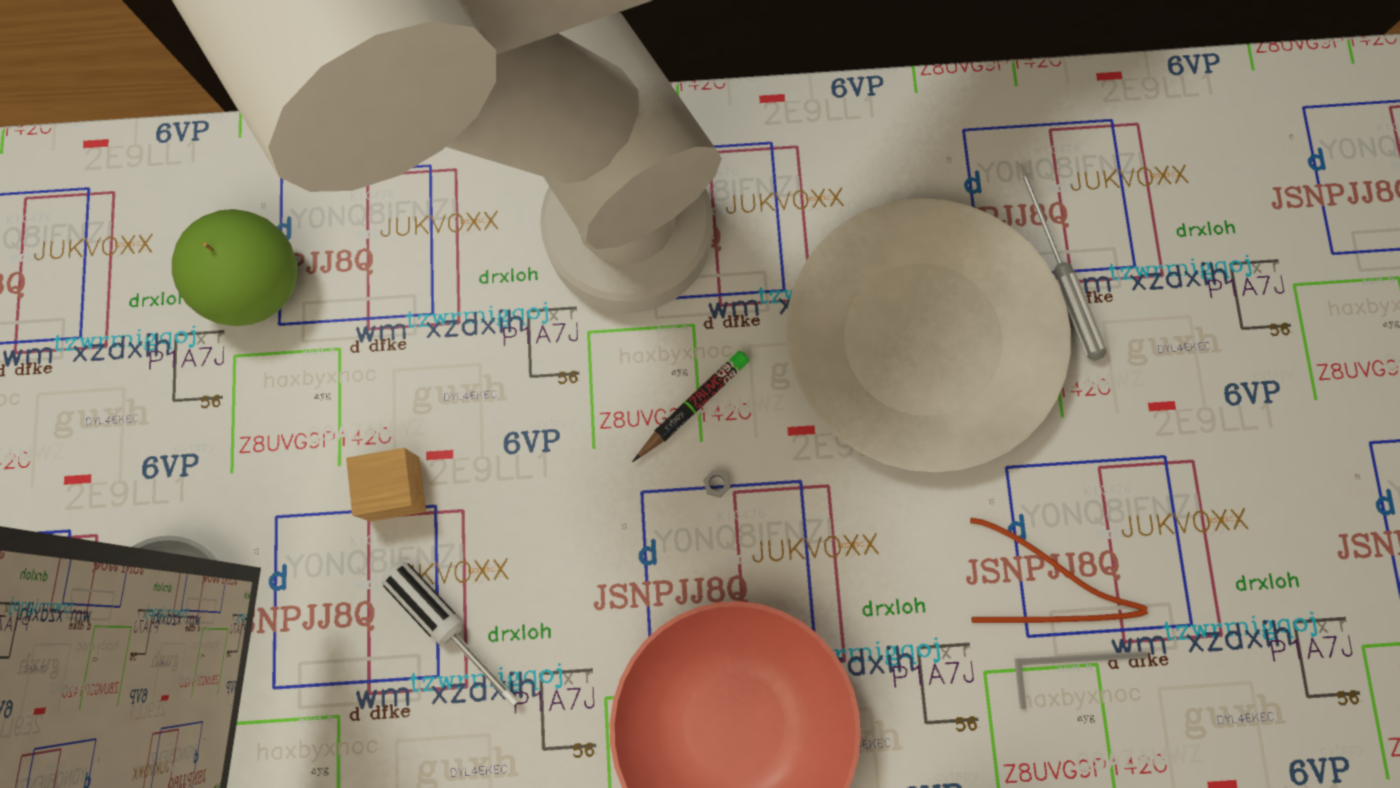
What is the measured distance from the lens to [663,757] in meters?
0.701

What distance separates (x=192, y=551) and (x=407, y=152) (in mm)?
416

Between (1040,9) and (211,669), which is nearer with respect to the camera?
(211,669)

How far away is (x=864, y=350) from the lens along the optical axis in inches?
30.01

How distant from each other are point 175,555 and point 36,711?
0.381 feet

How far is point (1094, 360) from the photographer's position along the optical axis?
0.757 m

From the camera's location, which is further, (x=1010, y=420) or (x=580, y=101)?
(x=1010, y=420)

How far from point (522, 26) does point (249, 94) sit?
113 millimetres

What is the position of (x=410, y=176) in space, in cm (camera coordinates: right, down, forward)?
(-20.7, -15.6, 79.8)

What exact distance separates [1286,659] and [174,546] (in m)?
0.723

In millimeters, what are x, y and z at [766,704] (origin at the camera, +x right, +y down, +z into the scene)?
(43, 199, 713)

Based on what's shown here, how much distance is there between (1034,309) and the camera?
0.757m

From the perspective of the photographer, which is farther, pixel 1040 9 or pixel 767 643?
pixel 1040 9

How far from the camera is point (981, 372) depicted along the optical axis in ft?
2.487

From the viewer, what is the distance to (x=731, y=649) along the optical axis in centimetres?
71.6

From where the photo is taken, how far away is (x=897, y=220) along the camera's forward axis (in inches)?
30.26

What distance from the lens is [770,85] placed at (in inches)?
31.88

